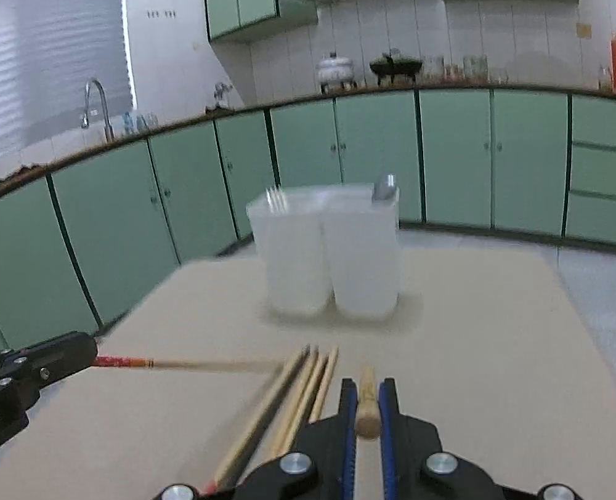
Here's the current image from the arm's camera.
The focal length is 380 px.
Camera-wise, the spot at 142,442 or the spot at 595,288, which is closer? That's the spot at 142,442.
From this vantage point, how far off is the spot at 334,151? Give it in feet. It's about 6.8 ft away.
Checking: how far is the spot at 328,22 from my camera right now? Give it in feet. The depth is 7.6 ft.
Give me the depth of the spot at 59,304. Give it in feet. The spot at 59,304 sits about 4.2 ft away.
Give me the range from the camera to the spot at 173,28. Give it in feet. Close to 6.9 ft.
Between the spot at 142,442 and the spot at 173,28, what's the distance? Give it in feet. Close to 8.6 ft.
